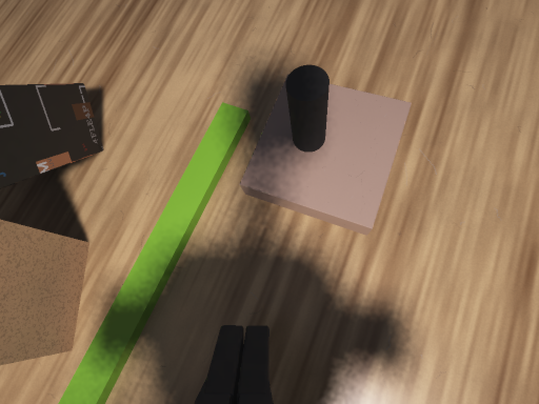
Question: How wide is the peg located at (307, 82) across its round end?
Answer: approx. 17mm

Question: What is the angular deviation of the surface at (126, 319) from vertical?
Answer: approx. 90°

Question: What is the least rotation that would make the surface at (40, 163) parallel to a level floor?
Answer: approx. 90°

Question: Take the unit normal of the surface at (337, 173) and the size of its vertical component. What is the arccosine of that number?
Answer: approx. 0°

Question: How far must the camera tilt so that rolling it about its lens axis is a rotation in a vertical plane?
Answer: approx. 71°

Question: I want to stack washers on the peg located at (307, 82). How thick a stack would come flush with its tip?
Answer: approx. 44mm

